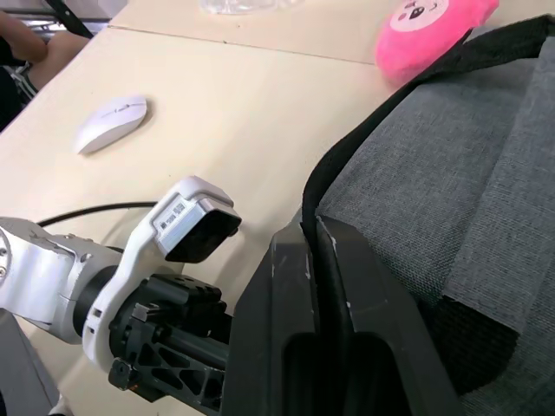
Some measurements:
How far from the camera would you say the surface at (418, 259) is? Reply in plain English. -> Roughly 9 centimeters from the viewpoint.
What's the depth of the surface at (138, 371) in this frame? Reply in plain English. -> Somewhere near 15 centimeters.
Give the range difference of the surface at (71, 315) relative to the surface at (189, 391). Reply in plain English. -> Around 5 centimeters deeper.
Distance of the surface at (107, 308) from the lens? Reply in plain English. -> 17 centimeters.
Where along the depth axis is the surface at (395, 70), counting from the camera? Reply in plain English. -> About 27 centimeters.
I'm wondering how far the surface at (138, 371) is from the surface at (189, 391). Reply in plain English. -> Estimated: 3 centimeters.
